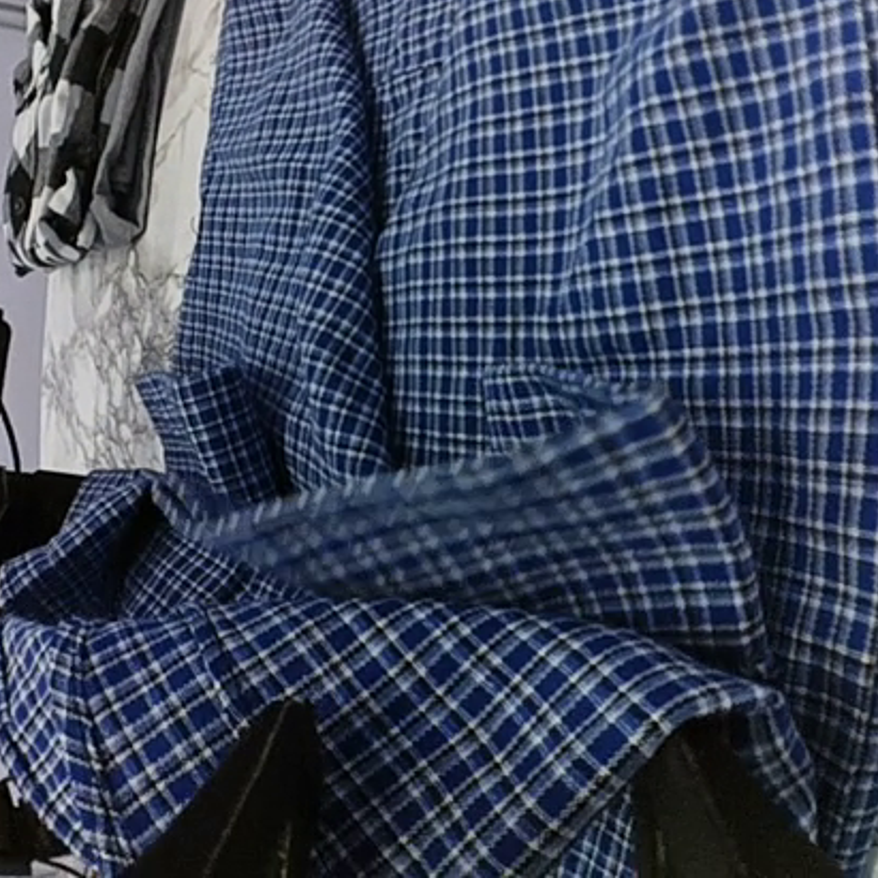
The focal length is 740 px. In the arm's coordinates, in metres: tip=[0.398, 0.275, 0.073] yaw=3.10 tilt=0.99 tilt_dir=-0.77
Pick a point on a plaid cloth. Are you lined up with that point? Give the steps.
Plaid cloth: pixel (105, 22)
Going straight down, the gripper lands at: (458, 733)
Offset right in the picture ~ -0.322 m
Offset up in the picture ~ 0.295 m
Picture right, in the arm's axes = (cos(yaw), sin(yaw)) = (cos(3.10), sin(3.10)) = (-0.999, 0.042)
Picture up, in the arm's axes = (-sin(yaw), cos(yaw)) = (-0.042, -0.999)
Move = offset right * picture right + offset up * picture up = -0.322 * (-0.999, 0.042) + 0.295 * (-0.042, -0.999) = (0.309, -0.308) m
Goal = tip + move = (0.398, 0.275) + (0.309, -0.308) = (0.707, -0.033) m
Distance to move = sqrt(0.309**2 + (-0.308)**2) = 0.436 m
Lined up (within 0.02 m)? 0.436 >= 0.02, so no
